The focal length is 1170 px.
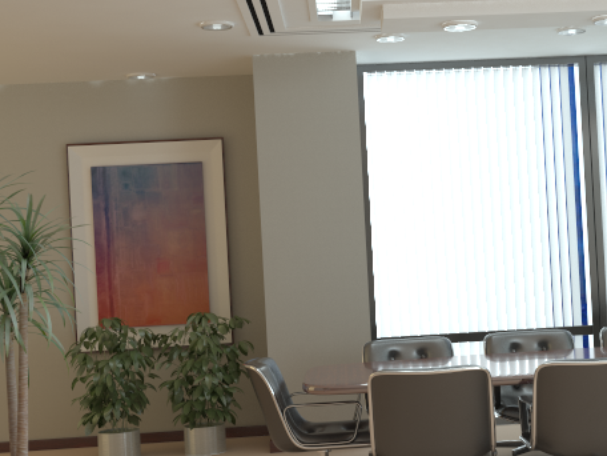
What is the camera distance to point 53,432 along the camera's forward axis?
32.9ft

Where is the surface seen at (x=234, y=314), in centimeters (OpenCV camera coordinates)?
(-57, 72, 999)

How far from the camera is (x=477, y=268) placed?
975 centimetres

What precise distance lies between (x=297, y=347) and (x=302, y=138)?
5.26 ft

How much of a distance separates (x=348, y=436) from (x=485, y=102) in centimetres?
390

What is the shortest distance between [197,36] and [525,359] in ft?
10.5

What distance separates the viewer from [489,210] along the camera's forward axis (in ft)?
32.1

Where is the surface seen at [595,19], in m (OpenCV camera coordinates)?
(1.81, -1.29, 7.14)

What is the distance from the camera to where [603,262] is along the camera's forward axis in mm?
9620

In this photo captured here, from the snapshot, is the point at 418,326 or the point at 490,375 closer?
the point at 490,375

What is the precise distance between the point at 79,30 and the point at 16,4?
0.83 m

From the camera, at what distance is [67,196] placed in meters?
10.1

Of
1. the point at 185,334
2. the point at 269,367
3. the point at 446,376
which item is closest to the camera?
the point at 446,376

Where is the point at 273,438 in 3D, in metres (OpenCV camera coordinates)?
(-0.17, 1.25, 7.02)

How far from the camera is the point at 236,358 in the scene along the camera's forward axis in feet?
31.0

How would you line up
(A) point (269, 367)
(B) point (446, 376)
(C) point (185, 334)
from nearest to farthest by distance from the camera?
(B) point (446, 376)
(A) point (269, 367)
(C) point (185, 334)

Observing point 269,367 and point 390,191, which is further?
point 390,191

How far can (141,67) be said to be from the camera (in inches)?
374

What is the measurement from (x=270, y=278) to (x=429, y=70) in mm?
2242

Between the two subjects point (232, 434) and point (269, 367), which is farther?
point (232, 434)

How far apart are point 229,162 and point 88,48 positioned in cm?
182

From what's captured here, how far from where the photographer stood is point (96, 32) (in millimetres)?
8063

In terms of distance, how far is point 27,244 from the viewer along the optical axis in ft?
17.4
